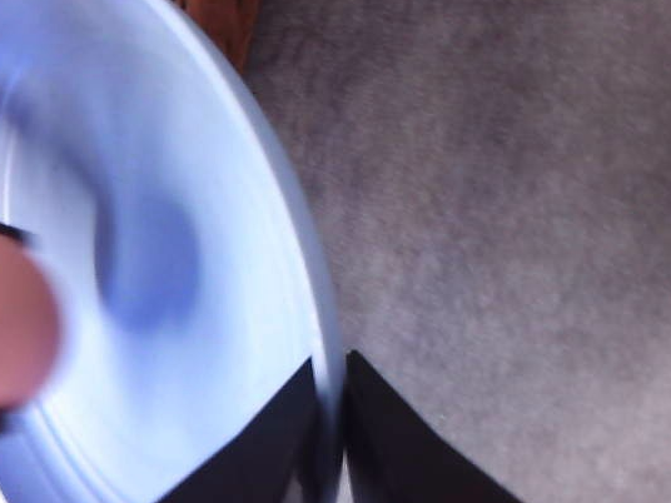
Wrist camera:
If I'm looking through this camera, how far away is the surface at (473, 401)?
Approx. 22.1cm.
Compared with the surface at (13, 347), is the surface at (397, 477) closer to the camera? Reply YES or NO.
YES.
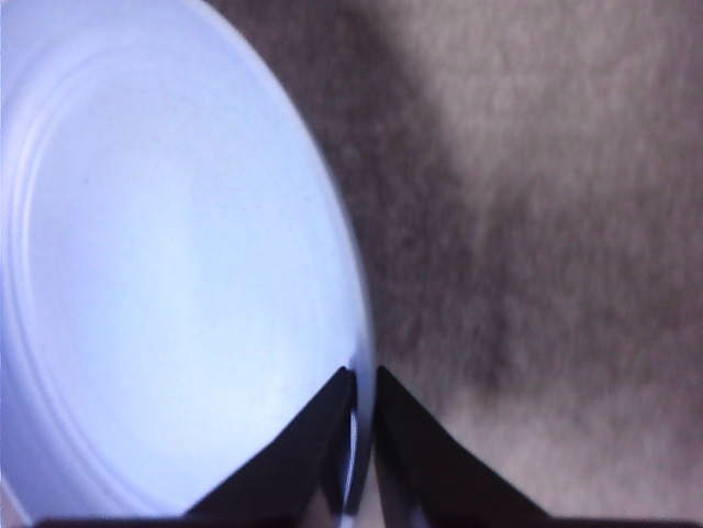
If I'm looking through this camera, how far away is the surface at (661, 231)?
Approx. 10.2cm.
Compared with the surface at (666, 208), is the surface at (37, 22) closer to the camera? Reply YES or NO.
NO.
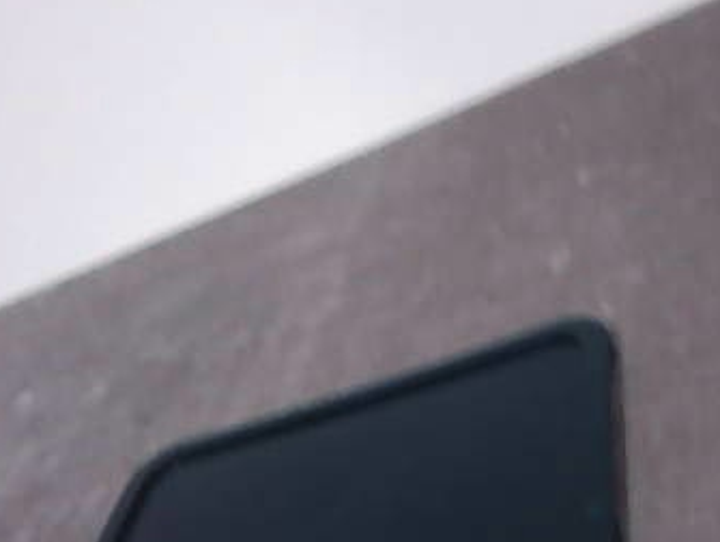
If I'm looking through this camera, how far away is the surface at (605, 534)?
Approx. 32.2cm.
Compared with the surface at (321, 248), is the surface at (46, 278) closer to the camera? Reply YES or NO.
NO.
